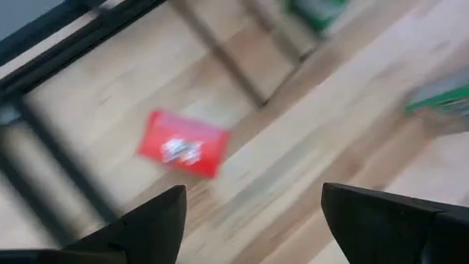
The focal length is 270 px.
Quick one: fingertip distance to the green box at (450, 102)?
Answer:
Approximately 14 in.
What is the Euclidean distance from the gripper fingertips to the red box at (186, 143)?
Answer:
Approximately 5 in.
